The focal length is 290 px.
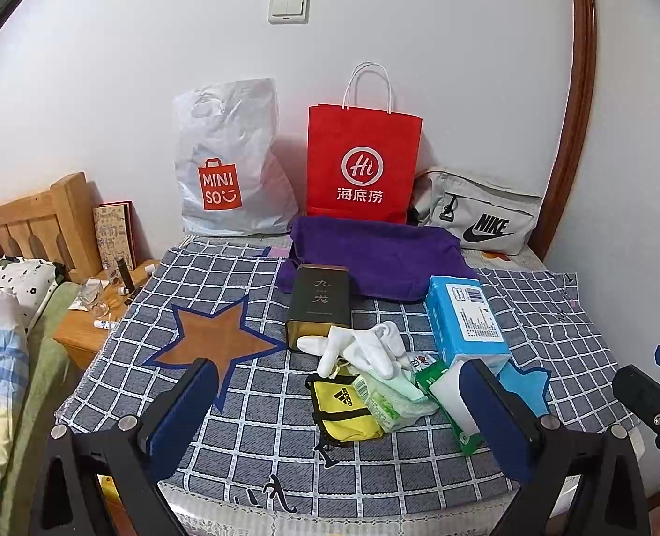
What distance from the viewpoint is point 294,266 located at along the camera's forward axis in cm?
47.5

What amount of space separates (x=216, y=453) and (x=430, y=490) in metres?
0.228

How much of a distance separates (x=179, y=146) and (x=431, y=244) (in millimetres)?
574

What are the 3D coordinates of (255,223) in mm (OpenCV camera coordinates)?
(-151, -91, 572)

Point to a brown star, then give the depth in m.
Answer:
(213,337), 0.375 m

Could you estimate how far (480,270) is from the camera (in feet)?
1.846

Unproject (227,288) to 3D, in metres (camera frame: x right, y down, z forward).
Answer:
(-0.173, 0.034, 0.465)

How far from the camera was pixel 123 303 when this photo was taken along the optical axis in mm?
636

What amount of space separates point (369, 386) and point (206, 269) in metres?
0.366

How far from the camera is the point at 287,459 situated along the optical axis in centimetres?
24.7

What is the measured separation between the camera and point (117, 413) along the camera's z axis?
0.245m

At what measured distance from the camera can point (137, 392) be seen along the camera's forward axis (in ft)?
0.909

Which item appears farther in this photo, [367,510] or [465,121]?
[465,121]

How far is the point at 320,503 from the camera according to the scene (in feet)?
0.678

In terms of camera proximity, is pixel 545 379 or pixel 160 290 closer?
pixel 545 379

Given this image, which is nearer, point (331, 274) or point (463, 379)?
point (463, 379)

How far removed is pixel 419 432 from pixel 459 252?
393 millimetres

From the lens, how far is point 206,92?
404 mm
